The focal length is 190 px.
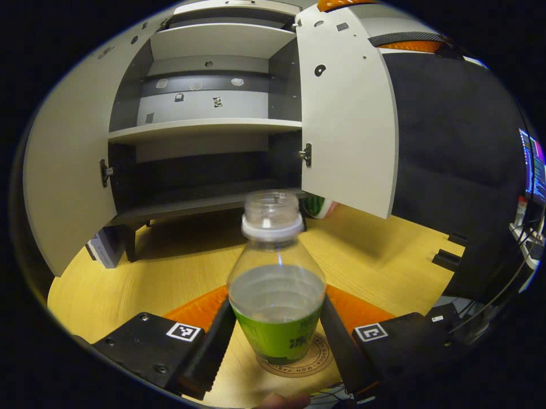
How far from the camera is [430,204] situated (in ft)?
2.63

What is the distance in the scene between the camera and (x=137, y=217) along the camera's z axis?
0.30m

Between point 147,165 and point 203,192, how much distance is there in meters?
0.24

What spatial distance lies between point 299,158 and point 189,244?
14.93 inches

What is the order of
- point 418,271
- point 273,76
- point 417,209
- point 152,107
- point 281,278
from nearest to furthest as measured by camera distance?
point 281,278 → point 418,271 → point 152,107 → point 273,76 → point 417,209

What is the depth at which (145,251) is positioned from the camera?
1.189 ft

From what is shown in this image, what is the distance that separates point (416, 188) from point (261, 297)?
1078 mm

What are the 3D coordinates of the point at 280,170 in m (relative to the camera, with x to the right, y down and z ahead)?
(0.022, -0.124, 0.574)

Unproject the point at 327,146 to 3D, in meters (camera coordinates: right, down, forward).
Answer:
(0.113, -0.138, 0.347)

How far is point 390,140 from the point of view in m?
0.21

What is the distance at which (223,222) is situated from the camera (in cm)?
55.4

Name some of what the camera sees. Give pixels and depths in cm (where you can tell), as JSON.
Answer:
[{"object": "bottle", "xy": [276, 296], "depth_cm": 8.9}, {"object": "round coaster", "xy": [307, 360]}, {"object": "wooden table", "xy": [143, 279], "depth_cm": 26.6}]

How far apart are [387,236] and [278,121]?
455 millimetres

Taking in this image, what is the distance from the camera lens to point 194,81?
467mm

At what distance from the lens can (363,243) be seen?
413 millimetres

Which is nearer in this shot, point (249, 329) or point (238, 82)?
point (249, 329)

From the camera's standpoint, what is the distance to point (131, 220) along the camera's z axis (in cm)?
29.1

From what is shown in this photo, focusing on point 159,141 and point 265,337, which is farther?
point 159,141
